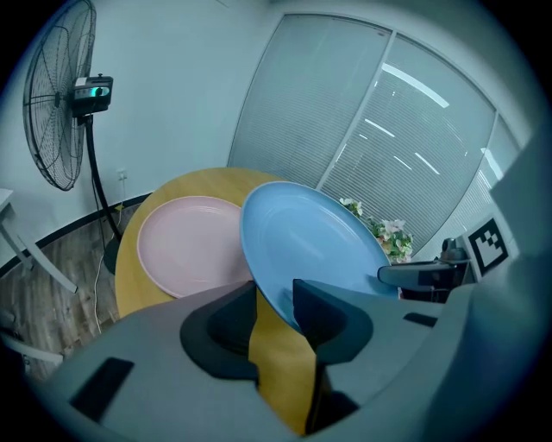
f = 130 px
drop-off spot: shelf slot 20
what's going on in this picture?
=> a gripper is near a blue plate that's tilted over a round wooden-looking table, with a pink plate beside it and a big fan in the room.
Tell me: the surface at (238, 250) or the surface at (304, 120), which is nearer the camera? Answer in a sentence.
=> The surface at (238, 250) is nearer the lens.
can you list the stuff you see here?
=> there's a standing fan, a round table, two plates, some flowers, glass panels with blinds and a gripper.
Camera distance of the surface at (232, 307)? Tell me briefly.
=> 6.3 cm or so.
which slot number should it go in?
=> it should go in shelf slot 20.
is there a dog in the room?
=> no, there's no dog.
